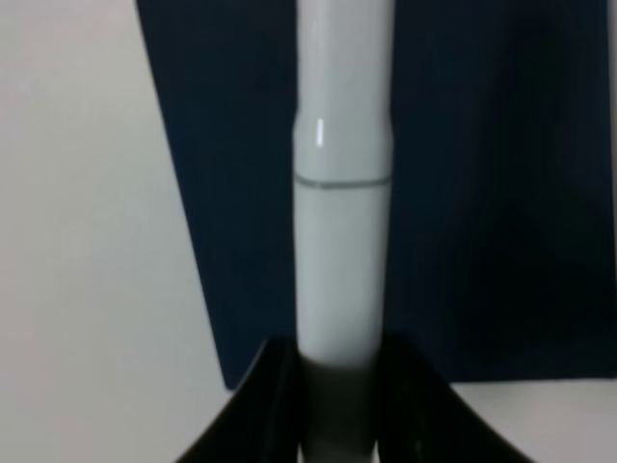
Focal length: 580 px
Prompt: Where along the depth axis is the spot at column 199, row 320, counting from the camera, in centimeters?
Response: It's about 26.9 cm away.

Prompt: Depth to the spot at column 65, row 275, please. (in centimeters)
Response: That's 27.6 cm.

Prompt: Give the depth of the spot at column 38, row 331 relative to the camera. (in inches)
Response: 11.3 in or so.

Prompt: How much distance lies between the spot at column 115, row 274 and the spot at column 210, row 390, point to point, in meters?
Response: I'd say 0.070 m.

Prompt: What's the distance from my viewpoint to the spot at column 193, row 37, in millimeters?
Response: Maybe 221 mm.

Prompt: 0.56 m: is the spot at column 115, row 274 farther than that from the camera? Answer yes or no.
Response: No

